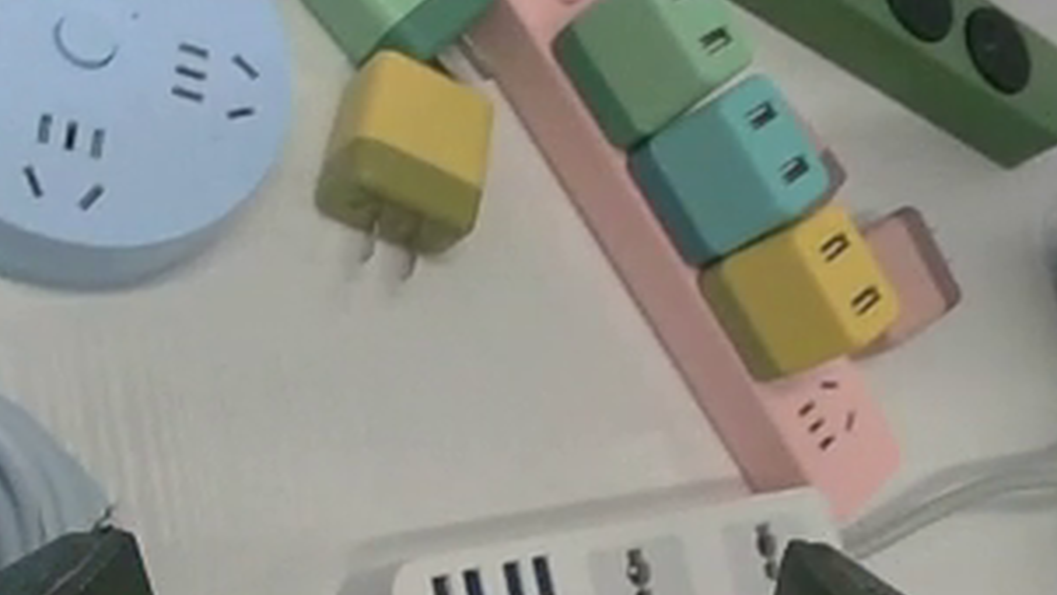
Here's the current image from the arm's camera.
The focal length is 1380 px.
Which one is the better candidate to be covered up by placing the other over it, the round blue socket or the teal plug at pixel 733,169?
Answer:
the teal plug
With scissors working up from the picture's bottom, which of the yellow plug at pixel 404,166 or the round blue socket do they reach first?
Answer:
the yellow plug
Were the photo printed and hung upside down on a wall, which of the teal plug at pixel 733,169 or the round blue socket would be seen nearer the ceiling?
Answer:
the teal plug
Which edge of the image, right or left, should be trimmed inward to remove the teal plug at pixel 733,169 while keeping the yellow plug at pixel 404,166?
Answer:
right
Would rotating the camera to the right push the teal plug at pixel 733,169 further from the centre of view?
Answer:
no
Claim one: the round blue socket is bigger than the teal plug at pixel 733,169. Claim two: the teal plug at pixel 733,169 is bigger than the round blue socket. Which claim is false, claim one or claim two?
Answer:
claim two
